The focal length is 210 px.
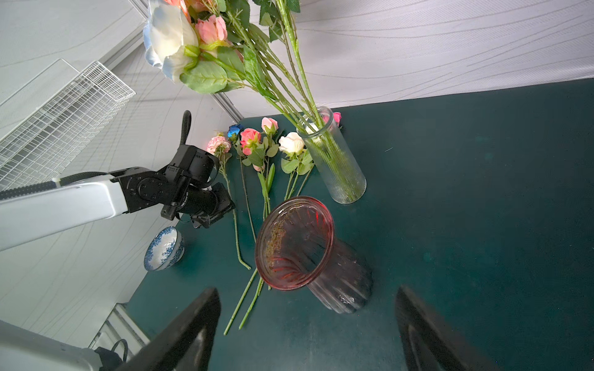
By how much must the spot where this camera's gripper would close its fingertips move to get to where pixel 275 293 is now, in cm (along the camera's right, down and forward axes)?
(-5.9, 16.9, 34.2)

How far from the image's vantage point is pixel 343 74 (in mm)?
606

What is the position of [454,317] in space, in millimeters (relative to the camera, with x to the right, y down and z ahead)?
(221, 184, 302)

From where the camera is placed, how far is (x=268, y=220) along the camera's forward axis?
26.1cm

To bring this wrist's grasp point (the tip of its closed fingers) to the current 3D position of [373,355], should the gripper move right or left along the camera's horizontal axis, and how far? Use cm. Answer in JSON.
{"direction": "right", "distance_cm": 10.7}

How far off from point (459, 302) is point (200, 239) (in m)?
0.63

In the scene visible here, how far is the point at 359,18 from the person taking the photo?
48.1 cm

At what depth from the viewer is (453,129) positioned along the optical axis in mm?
465

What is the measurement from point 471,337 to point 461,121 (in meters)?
0.39

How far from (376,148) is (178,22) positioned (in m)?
0.45

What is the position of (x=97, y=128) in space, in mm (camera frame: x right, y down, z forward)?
(-556, -134, 561)

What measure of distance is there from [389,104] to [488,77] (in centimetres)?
21.0

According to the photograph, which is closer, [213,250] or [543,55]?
[543,55]

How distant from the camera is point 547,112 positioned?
39.7 centimetres

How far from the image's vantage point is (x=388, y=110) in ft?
1.90

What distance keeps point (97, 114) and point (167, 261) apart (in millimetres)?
426

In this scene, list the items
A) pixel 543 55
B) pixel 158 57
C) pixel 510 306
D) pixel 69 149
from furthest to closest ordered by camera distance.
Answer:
pixel 69 149, pixel 543 55, pixel 510 306, pixel 158 57

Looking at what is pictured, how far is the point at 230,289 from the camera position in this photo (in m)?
0.49

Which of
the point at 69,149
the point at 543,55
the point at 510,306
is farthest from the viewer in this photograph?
the point at 69,149

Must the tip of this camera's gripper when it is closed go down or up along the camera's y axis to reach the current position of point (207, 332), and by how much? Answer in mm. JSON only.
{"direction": "down", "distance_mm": 21}

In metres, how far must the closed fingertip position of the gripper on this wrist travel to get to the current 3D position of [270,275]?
0.14

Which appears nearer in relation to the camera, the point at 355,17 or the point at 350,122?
the point at 355,17

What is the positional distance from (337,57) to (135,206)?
0.56 m

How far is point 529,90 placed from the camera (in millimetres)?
436

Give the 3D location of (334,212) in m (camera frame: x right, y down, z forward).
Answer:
(0.074, 0.066, 0.481)

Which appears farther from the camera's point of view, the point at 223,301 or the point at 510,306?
the point at 223,301

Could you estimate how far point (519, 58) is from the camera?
0.41 metres
